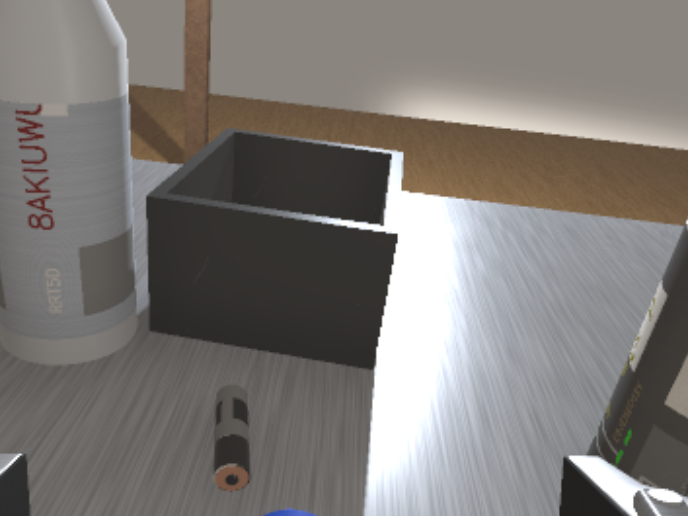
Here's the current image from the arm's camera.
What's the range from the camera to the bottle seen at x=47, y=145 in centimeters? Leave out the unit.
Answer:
24.2
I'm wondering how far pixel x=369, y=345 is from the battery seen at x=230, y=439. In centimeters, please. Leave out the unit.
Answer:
9.9
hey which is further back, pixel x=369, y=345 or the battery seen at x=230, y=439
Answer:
pixel x=369, y=345
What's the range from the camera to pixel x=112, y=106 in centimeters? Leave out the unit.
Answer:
25.6
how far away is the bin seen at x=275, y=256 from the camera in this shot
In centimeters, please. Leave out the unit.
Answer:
29.7
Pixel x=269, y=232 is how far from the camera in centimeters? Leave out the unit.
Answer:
29.2
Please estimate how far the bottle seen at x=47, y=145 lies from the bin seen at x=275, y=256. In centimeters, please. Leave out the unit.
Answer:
11.2
